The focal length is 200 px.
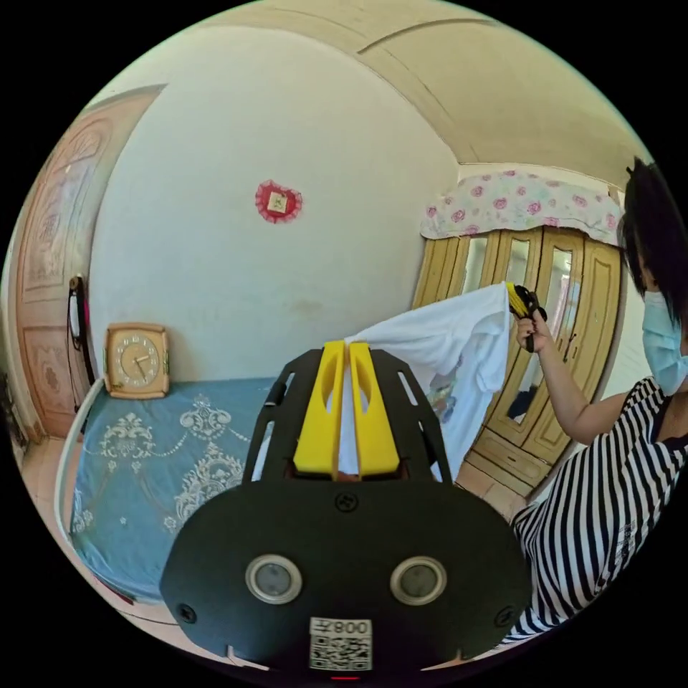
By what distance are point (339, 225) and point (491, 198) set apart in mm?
1368

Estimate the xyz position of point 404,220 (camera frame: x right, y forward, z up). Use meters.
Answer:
(0.527, 1.567, 1.183)

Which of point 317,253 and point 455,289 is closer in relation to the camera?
point 317,253

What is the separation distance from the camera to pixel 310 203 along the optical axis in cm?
105.9

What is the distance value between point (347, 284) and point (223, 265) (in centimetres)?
87.2

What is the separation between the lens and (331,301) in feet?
4.668

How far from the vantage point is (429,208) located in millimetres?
1664

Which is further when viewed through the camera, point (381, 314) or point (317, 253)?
point (381, 314)

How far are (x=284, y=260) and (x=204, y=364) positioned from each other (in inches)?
30.81

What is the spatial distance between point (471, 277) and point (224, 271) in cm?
188.5

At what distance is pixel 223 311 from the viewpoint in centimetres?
99.5

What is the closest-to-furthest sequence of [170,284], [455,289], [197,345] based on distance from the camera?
[170,284] → [197,345] → [455,289]

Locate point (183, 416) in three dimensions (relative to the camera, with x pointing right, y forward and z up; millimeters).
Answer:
(-758, 725, -307)

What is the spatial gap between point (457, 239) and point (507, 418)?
164.0 centimetres

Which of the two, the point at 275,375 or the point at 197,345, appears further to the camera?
the point at 275,375

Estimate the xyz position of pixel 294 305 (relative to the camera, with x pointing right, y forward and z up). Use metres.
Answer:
(-0.338, 1.256, 0.290)

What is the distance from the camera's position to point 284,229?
1040 mm

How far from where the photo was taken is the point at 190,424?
2.303 feet

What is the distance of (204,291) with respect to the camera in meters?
0.893

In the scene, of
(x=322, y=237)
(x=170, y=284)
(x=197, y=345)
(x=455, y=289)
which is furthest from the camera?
(x=455, y=289)

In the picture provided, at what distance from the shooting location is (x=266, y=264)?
105.7cm

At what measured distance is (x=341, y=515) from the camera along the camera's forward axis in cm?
4.4

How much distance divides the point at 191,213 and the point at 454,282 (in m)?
1.998
